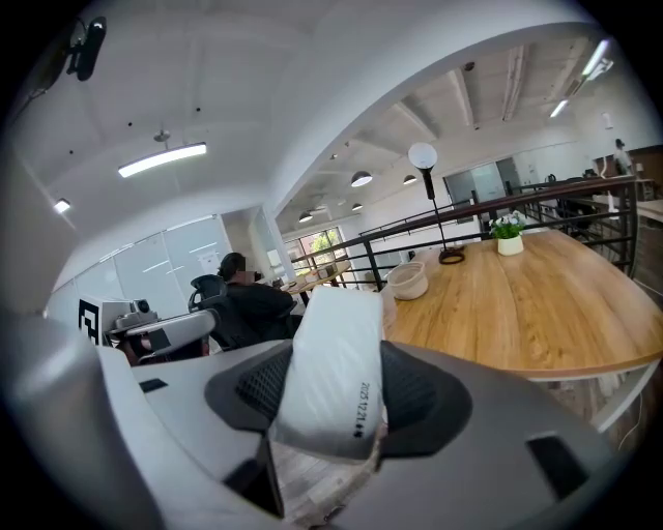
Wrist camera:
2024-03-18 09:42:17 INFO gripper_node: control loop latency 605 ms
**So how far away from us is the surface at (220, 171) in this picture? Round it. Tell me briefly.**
2.6 metres, roughly.

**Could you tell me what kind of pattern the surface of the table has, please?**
Wood grain

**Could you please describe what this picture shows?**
A gripper holds a white plastic-wrapped pack in a bright office, with a wooden table to the right and a person in dark clothes seated in the background.

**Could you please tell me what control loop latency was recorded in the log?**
The recorded control loop latency was 605 ms.

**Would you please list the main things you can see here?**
White pack, gripper, wooden table, potted plant, basket, round-topped stand, railing, seated person, ceiling lights

